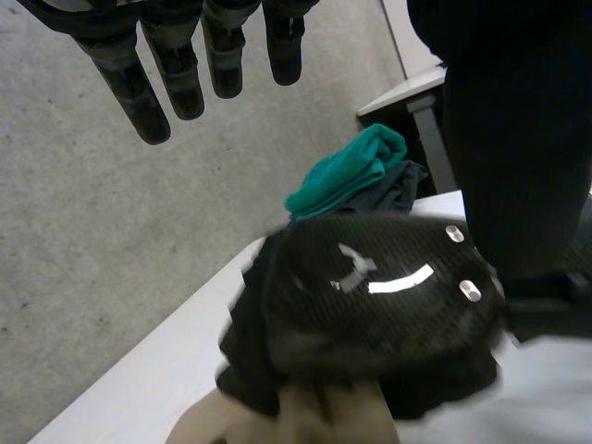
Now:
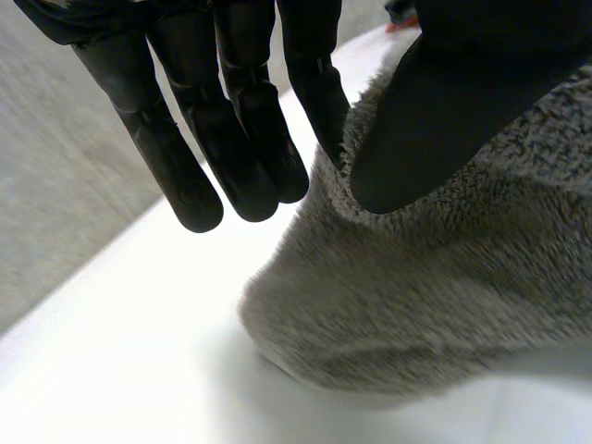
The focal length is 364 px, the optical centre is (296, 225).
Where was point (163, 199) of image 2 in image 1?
[38, 435]
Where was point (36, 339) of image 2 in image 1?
out of view
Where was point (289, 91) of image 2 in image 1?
[198, 292]
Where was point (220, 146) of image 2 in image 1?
moved
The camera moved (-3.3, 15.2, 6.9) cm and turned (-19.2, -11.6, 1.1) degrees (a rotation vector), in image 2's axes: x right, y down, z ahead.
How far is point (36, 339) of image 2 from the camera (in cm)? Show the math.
In image 1: out of view, so can't triangulate
Depth ≈ 38.5 cm
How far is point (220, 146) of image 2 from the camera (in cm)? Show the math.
In image 1: it moved, so can't triangulate
Depth ≈ 12.9 cm
